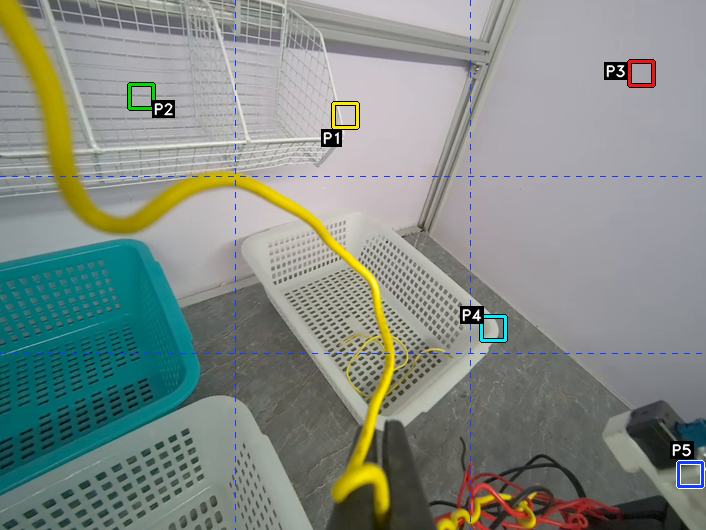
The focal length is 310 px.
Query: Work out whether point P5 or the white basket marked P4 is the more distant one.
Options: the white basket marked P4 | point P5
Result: the white basket marked P4
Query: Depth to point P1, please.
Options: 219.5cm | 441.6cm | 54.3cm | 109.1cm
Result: 54.3cm
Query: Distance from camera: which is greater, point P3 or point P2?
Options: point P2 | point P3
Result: point P3
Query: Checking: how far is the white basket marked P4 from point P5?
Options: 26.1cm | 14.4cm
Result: 26.1cm
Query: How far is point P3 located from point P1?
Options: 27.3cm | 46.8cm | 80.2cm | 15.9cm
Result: 46.8cm
